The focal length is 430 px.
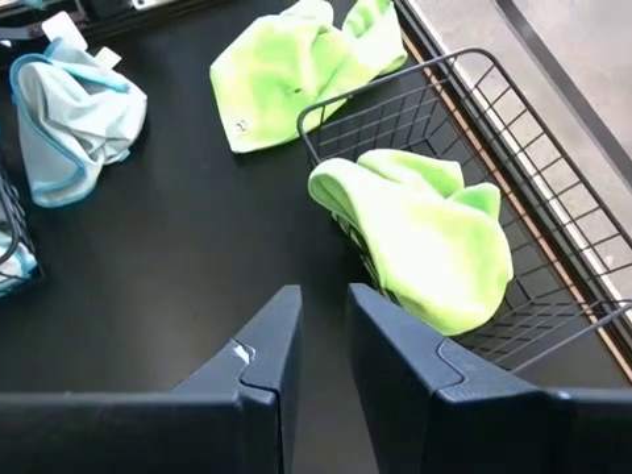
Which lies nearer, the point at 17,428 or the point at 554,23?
the point at 17,428

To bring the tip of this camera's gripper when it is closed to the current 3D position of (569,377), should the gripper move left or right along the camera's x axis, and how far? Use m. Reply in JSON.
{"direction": "right", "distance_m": 0.266}

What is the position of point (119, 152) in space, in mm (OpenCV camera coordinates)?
(-226, -98, 477)

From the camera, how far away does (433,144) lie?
54.6cm

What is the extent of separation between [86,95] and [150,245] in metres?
0.181

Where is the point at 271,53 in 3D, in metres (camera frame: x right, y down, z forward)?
(-0.055, -0.226, 0.522)

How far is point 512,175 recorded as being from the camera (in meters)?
0.532

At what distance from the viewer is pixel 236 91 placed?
0.522 meters

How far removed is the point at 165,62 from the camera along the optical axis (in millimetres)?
548

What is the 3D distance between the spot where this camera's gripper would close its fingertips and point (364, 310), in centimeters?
2.3

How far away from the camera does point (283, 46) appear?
517 mm

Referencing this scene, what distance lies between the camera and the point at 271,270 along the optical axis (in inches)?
18.49

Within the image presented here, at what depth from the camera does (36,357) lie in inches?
16.25

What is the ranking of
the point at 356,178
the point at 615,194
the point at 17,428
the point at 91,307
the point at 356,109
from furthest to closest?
the point at 615,194 > the point at 356,109 > the point at 91,307 > the point at 356,178 > the point at 17,428

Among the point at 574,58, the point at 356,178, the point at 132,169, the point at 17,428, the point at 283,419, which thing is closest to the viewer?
the point at 17,428

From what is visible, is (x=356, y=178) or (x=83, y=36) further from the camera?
(x=83, y=36)

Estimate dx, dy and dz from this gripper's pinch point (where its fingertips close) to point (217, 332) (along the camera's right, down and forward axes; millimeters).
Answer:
(-107, 81, 332)

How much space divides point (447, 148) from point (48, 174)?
0.470m

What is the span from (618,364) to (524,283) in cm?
12.7

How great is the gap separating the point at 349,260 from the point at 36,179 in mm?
359

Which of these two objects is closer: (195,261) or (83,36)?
(195,261)

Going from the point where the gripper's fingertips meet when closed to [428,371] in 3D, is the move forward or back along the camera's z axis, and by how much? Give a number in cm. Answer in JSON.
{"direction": "back", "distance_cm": 4.6}

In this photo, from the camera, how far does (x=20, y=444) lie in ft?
0.110

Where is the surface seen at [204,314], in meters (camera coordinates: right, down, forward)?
(-0.118, 0.081, 0.447)

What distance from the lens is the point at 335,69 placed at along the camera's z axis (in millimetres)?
523

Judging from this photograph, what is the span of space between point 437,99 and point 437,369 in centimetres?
56.0

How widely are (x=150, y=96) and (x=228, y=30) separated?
14.5 centimetres
